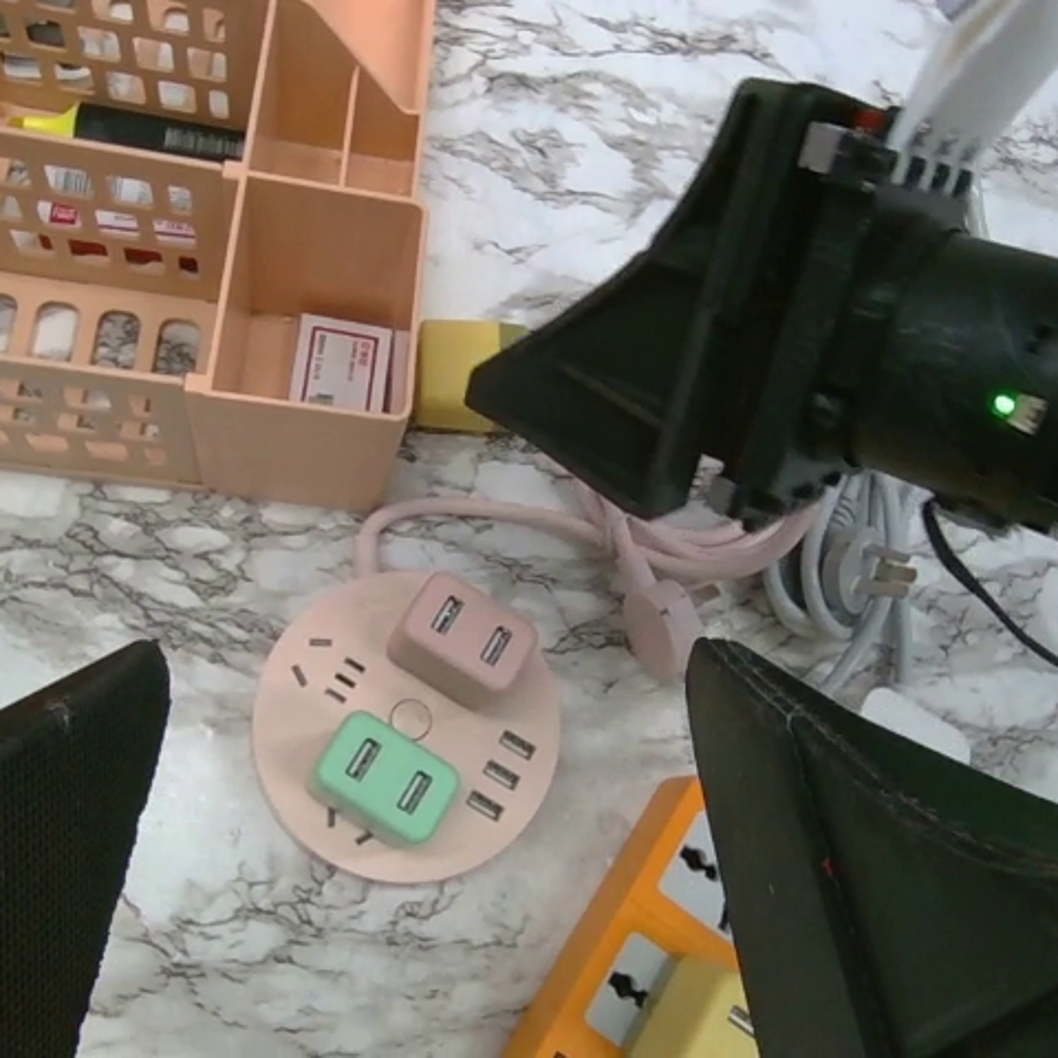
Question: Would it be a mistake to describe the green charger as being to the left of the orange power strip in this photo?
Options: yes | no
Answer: no

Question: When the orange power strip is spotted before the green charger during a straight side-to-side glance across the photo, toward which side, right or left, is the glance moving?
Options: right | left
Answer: left

